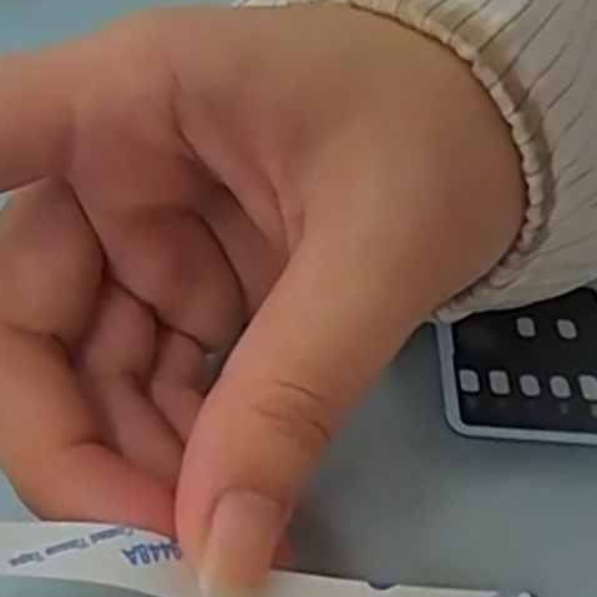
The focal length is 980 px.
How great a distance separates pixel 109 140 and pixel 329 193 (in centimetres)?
3.4

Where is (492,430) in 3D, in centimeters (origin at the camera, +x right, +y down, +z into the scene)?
(3.7, 2.5, 19.2)

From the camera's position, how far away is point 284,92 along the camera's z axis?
0.150 m

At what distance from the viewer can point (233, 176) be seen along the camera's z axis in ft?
0.506

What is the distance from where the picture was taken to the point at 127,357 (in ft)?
0.558

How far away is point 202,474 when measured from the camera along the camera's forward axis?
144 millimetres

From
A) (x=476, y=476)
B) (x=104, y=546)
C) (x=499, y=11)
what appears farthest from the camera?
(x=476, y=476)

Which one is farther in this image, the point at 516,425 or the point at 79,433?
the point at 516,425

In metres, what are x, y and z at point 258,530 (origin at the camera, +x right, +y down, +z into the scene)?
(-0.006, 0.034, 0.143)

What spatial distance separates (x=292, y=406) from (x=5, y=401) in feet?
0.146

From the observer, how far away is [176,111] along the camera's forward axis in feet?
0.484

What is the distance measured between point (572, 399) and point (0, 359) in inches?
4.42

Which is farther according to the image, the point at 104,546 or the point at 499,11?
the point at 499,11

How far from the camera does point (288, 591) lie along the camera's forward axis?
0.151m

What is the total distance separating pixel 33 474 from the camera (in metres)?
0.147

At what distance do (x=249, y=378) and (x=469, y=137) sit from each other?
51mm

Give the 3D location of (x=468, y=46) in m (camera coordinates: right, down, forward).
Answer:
(0.026, -0.039, 0.155)

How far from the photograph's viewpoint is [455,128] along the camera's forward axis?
153 mm

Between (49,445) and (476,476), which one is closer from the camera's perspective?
(49,445)

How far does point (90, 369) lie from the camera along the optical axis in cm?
16.6

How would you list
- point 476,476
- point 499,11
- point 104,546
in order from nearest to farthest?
point 104,546 → point 499,11 → point 476,476

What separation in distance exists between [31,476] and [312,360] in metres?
0.046

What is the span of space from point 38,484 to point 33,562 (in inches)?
0.60
